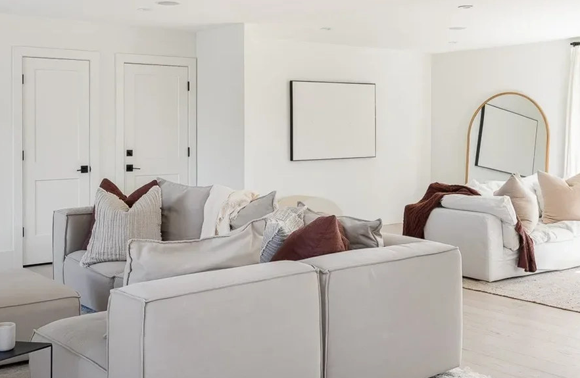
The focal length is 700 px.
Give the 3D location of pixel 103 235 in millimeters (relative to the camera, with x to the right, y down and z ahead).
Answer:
(-1213, 300, 4499)

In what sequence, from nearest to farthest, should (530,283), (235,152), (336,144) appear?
1. (530,283)
2. (235,152)
3. (336,144)

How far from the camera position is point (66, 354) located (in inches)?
111

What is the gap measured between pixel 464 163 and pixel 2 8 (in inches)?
234

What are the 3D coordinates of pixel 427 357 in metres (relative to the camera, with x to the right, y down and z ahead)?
(0.66, 0.81, 3.46)

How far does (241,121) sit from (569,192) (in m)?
3.24

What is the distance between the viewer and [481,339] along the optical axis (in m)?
4.37

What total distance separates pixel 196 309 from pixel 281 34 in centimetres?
536

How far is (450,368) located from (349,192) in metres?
5.17

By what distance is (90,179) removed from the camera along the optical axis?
6.81 meters

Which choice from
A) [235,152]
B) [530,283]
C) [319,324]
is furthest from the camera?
[235,152]

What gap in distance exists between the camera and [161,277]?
8.90 feet

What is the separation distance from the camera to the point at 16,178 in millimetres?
6291

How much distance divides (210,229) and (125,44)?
126 inches

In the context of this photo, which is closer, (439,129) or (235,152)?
(235,152)

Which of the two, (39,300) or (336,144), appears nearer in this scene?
(39,300)

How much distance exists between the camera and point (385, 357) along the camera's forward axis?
10.6 feet

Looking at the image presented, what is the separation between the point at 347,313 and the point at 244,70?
4370 millimetres

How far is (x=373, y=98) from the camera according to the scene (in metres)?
8.83

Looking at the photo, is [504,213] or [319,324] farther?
[504,213]

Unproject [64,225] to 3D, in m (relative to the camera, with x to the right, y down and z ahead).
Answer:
(-1.57, 0.26, 4.80)

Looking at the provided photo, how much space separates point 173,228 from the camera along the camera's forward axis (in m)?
4.78

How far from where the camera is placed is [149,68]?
23.5ft
